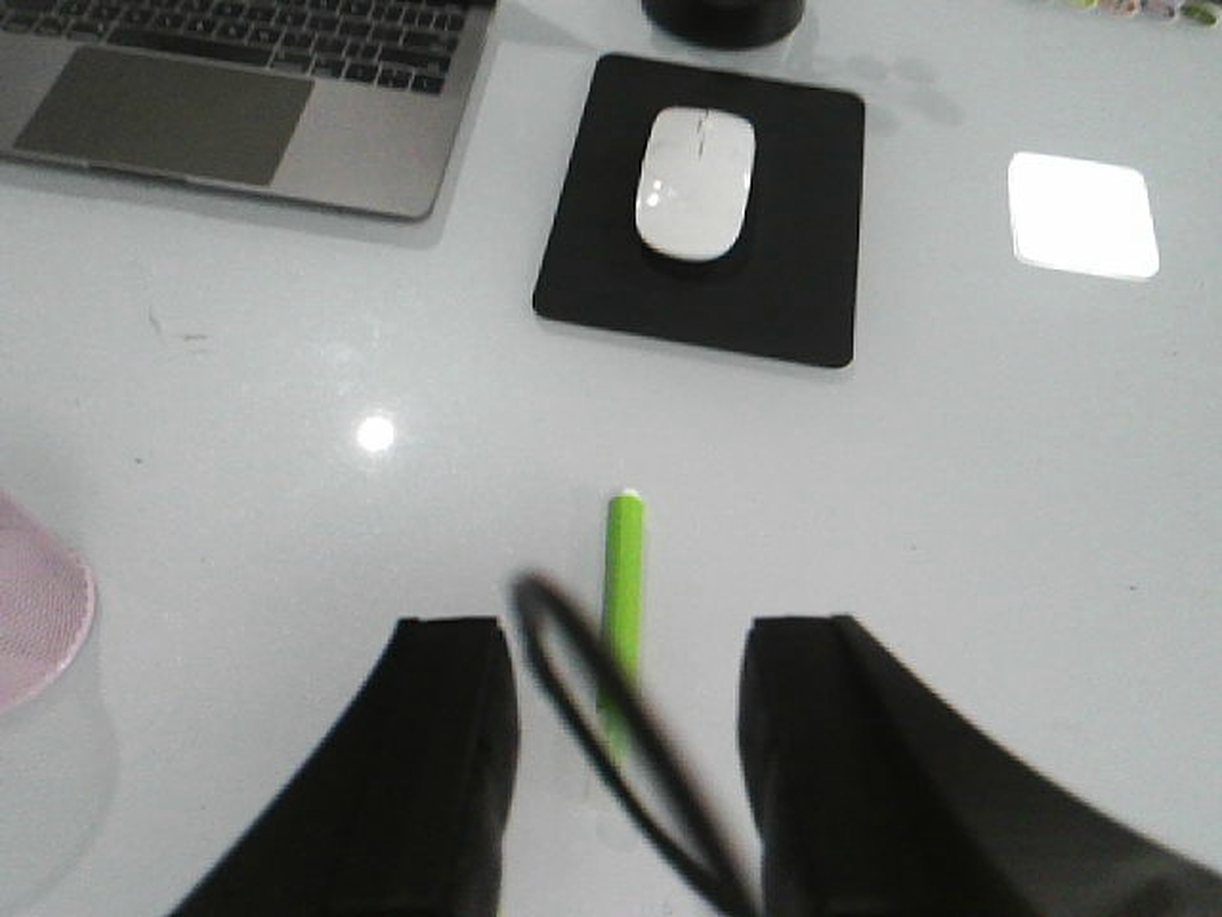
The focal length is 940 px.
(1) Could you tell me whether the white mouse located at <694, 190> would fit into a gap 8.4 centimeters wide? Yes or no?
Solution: yes
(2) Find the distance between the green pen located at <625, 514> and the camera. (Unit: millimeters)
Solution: Looks like 406 millimeters.
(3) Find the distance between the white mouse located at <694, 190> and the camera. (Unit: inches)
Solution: Roughly 19.4 inches.
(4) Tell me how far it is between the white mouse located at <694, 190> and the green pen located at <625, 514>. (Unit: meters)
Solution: ~0.188 meters
